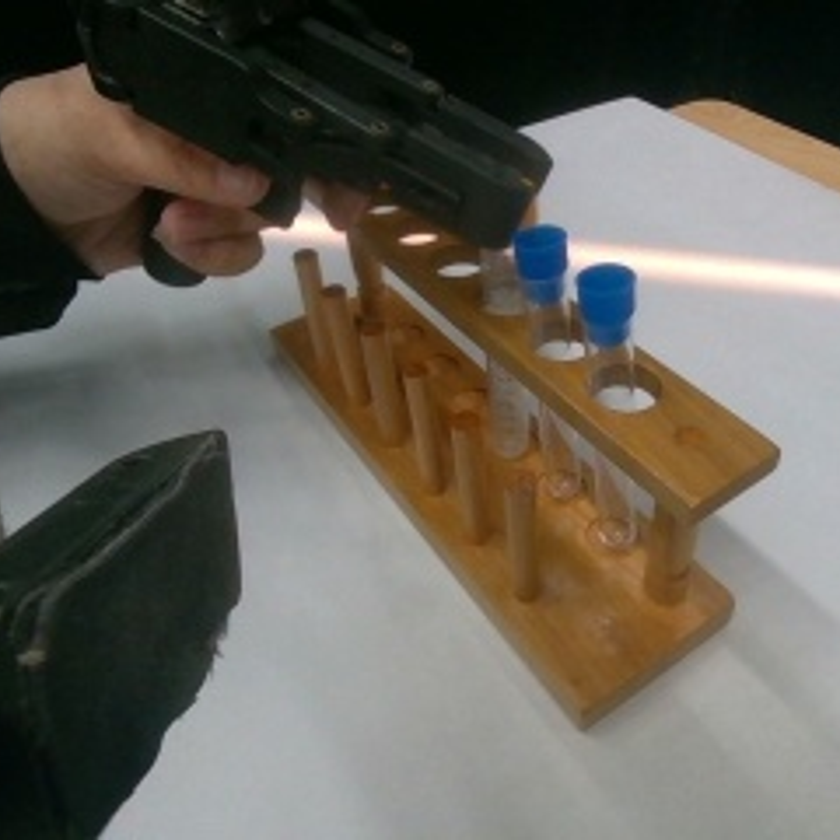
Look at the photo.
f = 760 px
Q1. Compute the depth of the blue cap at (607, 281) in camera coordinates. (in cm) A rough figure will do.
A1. 21cm

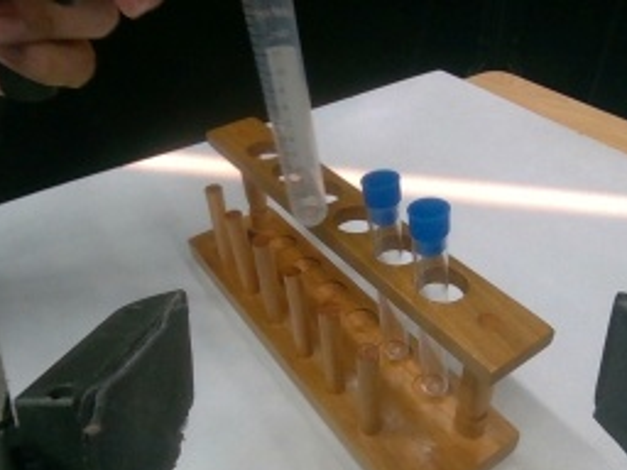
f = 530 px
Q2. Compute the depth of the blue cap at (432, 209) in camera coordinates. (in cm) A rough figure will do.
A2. 20cm

